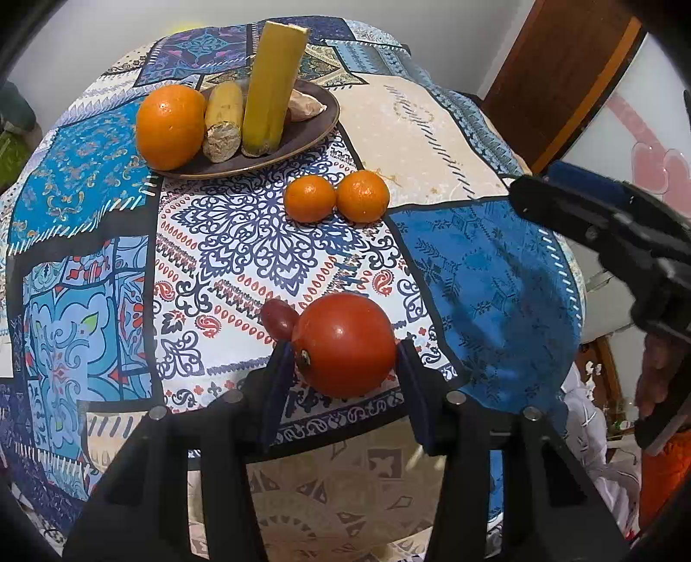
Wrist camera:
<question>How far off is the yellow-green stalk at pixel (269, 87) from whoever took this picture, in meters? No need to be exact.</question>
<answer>Depth: 0.14 m.</answer>
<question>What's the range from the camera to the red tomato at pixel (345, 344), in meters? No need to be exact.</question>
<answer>It's about 0.10 m away.</answer>
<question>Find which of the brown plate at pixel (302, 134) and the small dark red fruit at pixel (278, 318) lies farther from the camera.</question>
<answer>the brown plate</answer>
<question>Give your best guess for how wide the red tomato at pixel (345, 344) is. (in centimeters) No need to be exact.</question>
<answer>Around 4 cm across.</answer>
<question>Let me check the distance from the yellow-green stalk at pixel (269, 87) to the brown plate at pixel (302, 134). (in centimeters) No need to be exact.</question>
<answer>Roughly 6 cm.</answer>
